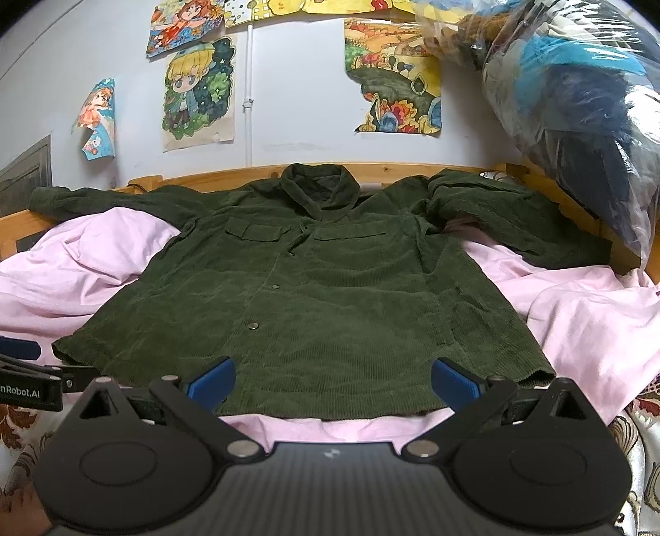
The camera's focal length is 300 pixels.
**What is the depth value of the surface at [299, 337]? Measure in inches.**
12.7

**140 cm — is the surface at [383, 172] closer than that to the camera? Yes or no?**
yes

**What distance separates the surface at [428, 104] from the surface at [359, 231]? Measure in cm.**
45.2

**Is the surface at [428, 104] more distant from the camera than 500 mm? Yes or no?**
yes

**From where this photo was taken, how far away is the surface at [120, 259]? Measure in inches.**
17.6

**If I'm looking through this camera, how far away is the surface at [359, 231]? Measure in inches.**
23.9

